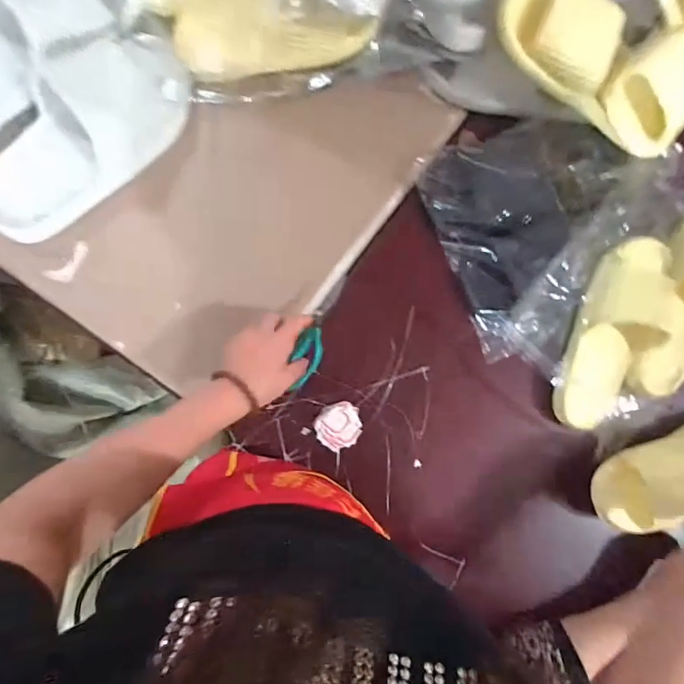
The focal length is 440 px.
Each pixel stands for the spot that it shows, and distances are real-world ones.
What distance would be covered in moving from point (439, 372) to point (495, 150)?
0.288 meters

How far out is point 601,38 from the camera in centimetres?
48.9

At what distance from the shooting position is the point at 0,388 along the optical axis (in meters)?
0.844

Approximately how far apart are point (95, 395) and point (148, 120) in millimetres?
579

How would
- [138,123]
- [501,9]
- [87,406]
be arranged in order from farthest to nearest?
[87,406]
[138,123]
[501,9]

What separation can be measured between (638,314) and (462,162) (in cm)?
28.9

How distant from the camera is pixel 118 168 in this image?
563 mm

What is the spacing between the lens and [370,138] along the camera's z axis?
1.997 ft

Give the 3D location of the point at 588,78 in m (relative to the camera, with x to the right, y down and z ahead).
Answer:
(0.273, -0.282, 0.502)

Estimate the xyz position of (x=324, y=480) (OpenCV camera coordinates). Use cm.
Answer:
(-1.6, 14.8, 44.3)

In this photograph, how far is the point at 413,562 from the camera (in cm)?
52.2

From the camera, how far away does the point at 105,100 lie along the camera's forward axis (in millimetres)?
538

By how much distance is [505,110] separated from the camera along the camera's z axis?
0.597 meters

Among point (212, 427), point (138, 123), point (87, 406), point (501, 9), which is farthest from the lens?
point (87, 406)

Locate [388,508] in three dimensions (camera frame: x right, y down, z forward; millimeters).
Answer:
(62, 220, 541)

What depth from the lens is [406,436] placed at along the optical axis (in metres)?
0.553

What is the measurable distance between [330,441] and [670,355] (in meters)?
0.449

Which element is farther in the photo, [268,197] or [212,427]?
[268,197]

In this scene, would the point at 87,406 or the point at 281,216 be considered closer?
the point at 281,216

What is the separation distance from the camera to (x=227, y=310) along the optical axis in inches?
22.89

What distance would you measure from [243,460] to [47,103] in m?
0.459

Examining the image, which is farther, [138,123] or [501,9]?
[138,123]

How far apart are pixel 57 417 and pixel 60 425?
0.053 feet
